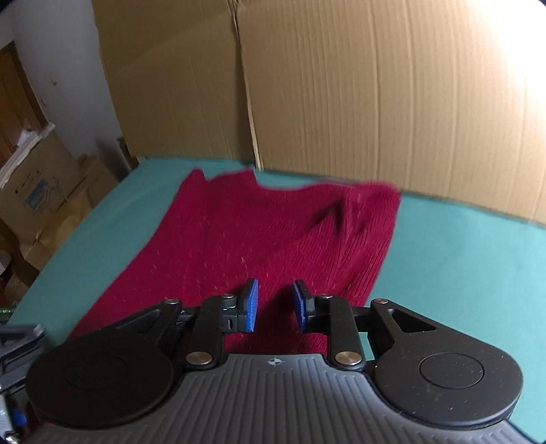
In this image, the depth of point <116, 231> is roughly 0.355 meters.
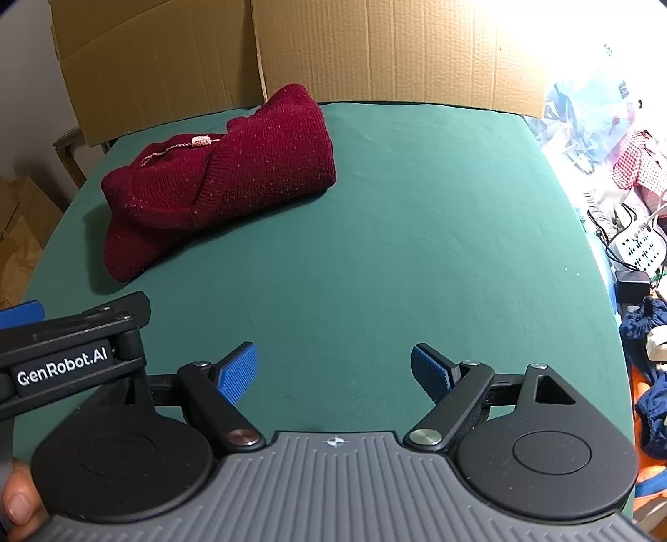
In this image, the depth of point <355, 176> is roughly 0.322 meters.
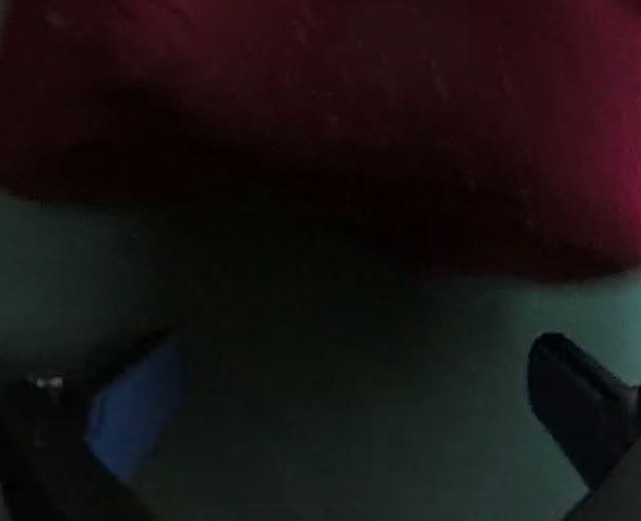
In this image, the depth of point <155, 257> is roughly 0.152 meters.
